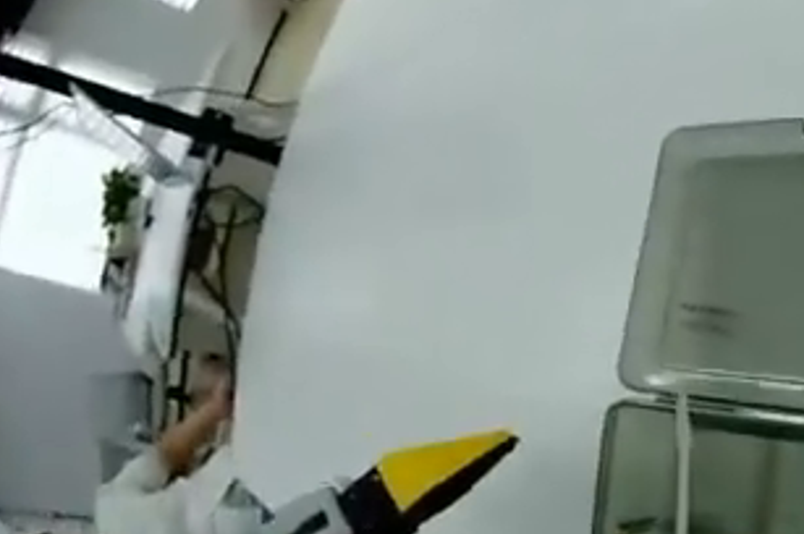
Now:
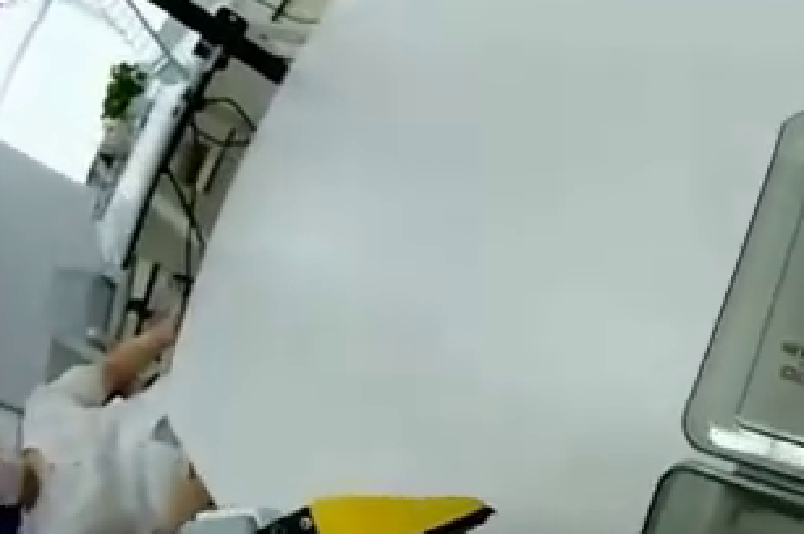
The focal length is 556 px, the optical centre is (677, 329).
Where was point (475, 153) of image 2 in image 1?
[456, 200]
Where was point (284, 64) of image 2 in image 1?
[277, 146]
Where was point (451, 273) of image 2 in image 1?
[456, 300]
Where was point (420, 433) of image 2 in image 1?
[454, 428]
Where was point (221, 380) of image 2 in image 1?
[280, 430]
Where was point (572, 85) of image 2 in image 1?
[520, 131]
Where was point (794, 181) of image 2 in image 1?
[680, 182]
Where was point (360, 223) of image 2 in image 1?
[376, 274]
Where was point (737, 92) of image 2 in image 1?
[642, 115]
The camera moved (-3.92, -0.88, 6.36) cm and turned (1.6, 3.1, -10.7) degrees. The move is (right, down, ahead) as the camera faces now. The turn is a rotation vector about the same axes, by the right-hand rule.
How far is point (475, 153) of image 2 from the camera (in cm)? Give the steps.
In image 1: (456, 200)
Lens distortion: too large to triangulate
Depth ≈ 28.1 cm
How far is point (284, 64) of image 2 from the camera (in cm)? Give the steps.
In image 1: (277, 146)
Lens distortion: too large to triangulate
Depth ≈ 61.9 cm
